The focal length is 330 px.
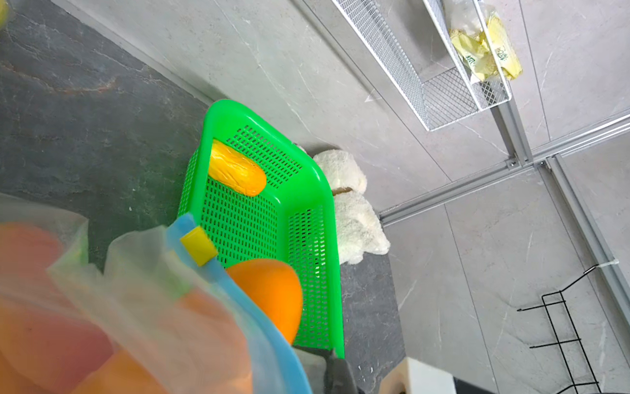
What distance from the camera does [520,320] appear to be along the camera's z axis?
2.451 ft

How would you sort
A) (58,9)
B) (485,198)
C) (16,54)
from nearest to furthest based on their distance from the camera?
1. (16,54)
2. (58,9)
3. (485,198)

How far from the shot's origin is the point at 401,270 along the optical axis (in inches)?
37.75

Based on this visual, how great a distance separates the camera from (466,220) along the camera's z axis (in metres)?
0.895

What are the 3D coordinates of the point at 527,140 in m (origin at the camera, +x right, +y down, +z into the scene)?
(0.523, -0.130, 0.778)

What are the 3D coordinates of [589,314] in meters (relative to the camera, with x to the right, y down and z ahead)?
(0.589, 0.235, 0.671)

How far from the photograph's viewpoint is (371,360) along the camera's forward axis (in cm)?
67.3

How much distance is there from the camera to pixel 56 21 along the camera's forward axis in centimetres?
40.5

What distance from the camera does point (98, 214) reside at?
1.197 ft

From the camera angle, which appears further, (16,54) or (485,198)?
(485,198)

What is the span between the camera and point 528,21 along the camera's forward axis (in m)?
0.516

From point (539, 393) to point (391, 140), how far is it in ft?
2.001

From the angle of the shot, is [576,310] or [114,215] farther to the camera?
[576,310]

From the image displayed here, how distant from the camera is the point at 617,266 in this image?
65.0 cm

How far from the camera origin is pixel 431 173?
0.881 meters

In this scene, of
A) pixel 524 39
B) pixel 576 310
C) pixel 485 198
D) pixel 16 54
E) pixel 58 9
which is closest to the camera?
pixel 16 54

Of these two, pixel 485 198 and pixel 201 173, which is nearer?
pixel 201 173

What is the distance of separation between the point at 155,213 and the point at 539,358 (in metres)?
0.821

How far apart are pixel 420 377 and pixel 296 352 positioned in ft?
0.178

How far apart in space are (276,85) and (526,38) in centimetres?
43.6

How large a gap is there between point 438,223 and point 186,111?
0.732m

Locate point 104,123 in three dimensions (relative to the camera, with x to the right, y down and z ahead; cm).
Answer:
(-25.5, -8.3, 40.7)

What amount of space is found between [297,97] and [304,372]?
57.3cm
